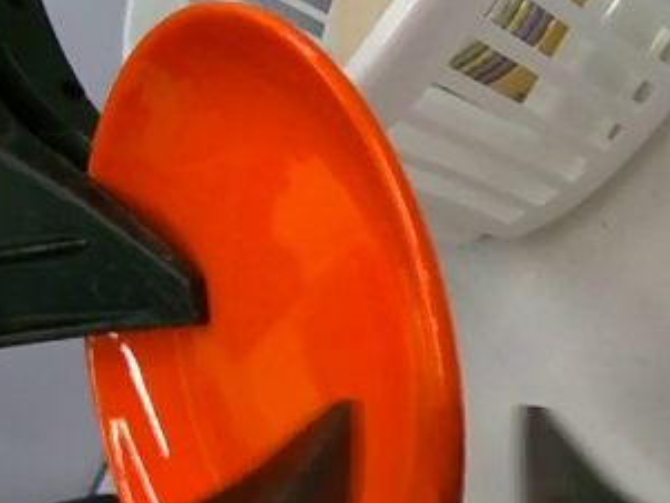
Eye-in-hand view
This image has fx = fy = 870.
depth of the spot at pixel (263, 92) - 19.1 centimetres
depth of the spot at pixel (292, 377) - 20.5 centimetres
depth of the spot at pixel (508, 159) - 37.2 centimetres
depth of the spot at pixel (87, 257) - 22.9 centimetres
